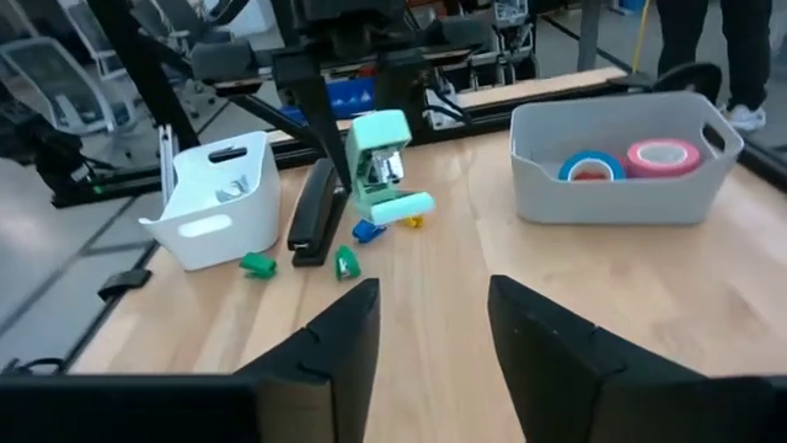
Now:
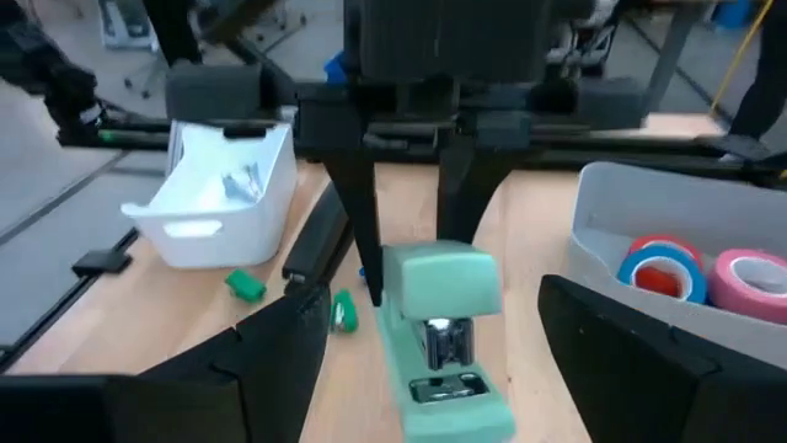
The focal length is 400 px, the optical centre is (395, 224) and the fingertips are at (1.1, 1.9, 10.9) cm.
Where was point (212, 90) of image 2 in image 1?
[221, 54]
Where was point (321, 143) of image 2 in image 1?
[292, 77]
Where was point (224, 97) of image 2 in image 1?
[229, 58]
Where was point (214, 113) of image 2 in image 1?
[224, 70]
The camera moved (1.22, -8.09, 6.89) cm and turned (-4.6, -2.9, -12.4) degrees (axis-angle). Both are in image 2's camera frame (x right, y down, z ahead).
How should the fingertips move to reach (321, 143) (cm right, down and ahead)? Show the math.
Match in image 1: (292, 77)
Lens distortion: small
Without the rotation = (292, 77) rotated by (4.6, 2.9, 12.4) degrees = (348, 24)
Shift in y = 24 - 143 = -119 px
Pixels from centre = 24 - 224 = -200 px
Depth = (focal length * move down - pixels from centre * move ahead) / shift = (400 * (-8.09) - (-200) * 6.89) / (-119) = (-3236 - (-1378)) / (-119) = -1858 / (-119) = 15.6 cm
Right of the camera = (x - centre x) * depth / focal length = (321 - 395) * 15.6 / 400 = -2.9 cm
Down from the camera = (y - centre y) * depth / focal length = (143 - 224) * 15.6 / 400 = -3.2 cm
From the fingertips = (right, down, depth) - fingertips = (-2.9, -3.2, 15.6) - (1.1, 1.9, 10.9) = (-4.0, -5.1, 4.7) cm
Would closing now pinch that exact spot? no
